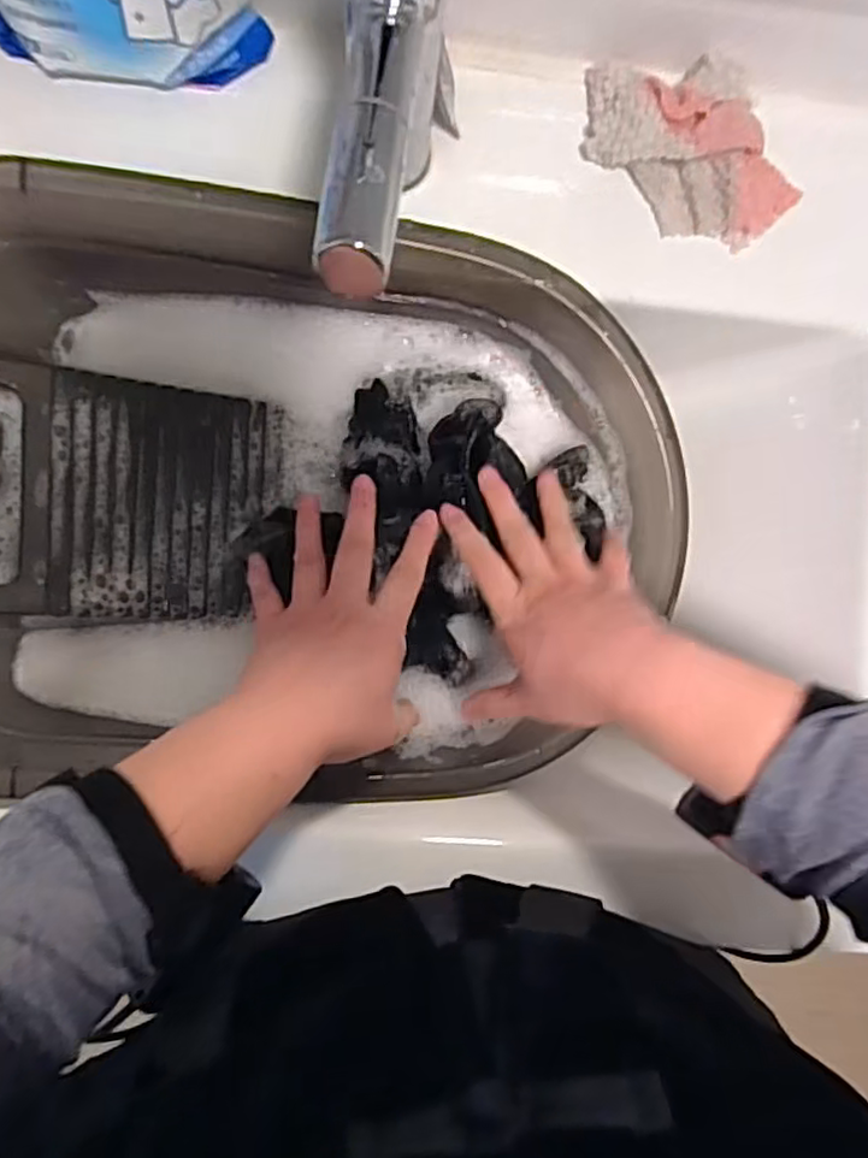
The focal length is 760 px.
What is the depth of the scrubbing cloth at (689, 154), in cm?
43.6
